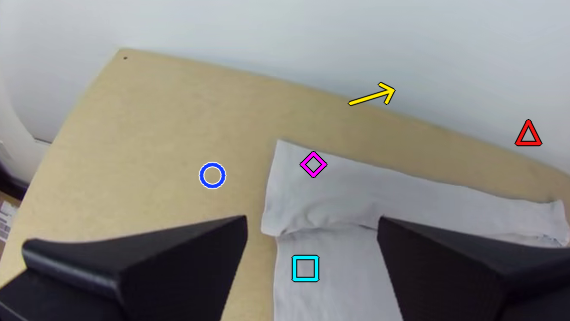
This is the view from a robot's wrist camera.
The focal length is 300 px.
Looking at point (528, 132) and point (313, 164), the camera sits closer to point (313, 164).
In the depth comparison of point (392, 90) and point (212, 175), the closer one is point (212, 175).
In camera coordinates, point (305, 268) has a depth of 0.295m.
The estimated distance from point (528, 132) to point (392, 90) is 0.409m.
